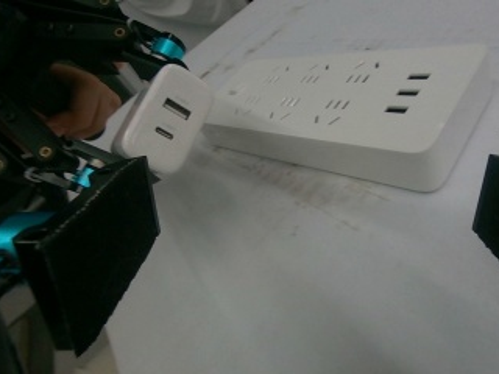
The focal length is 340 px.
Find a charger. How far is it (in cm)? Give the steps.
Location: (162, 122)
Edges: (134, 102), (195, 134)
Apparent span = √((195 − 134)² + (134 − 102)²) = 69 px
Real span ≈ 2.9 cm
Distance from the camera = focal length × real span / apparent span = 340 × 2.9 / 69 = 14.3 cm
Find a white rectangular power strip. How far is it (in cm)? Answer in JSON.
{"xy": [365, 114], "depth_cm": 18.9}
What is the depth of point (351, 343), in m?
0.142
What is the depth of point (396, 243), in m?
0.163
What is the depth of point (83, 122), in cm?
22.9
